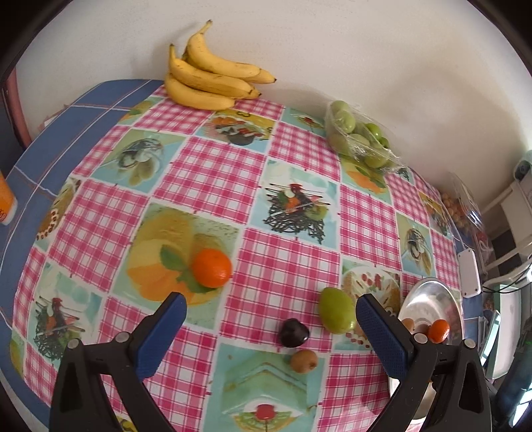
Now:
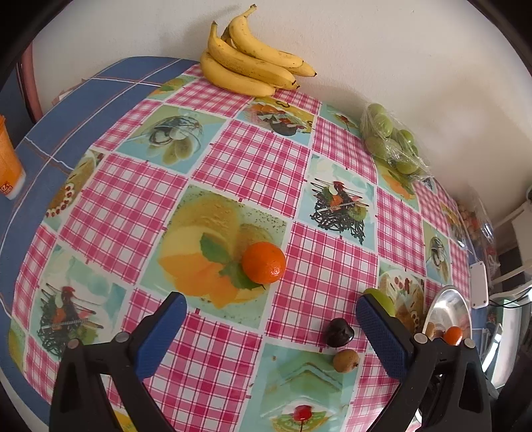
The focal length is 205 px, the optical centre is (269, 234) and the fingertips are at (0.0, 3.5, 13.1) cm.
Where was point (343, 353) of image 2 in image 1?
[300, 353]
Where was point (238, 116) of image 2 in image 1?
[197, 132]
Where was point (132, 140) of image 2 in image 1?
[104, 165]
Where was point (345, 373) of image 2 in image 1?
[305, 373]
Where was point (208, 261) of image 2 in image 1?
[167, 269]
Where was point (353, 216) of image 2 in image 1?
[311, 216]
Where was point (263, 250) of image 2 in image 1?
[207, 257]
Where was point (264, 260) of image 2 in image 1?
[208, 265]
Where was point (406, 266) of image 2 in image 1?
[376, 261]
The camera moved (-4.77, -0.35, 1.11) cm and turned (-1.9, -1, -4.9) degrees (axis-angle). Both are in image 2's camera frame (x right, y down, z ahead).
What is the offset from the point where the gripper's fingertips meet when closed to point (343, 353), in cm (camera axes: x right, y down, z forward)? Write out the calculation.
Match in image 1: (300, 353)
Lens distortion: too large to triangulate
Estimated depth: about 15.9 cm
Right of the camera: about 6.9 cm
Down from the camera: about 11.2 cm
Offset = (right, down, depth) - fingertips = (6.9, 11.2, 15.9) - (0.0, 3.5, 13.1) = (6.9, 7.7, 2.8) cm
Between the fingers? no
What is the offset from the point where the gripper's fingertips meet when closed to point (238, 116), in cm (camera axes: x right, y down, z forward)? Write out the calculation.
Match in image 1: (197, 132)
Lens distortion: too large to triangulate
Estimated depth: about 26.3 cm
Right of the camera: about -4.6 cm
Down from the camera: about -17.4 cm
Offset = (right, down, depth) - fingertips = (-4.6, -17.4, 26.3) - (0.0, 3.5, 13.1) = (-4.6, -20.9, 13.2) cm
Between the fingers? no
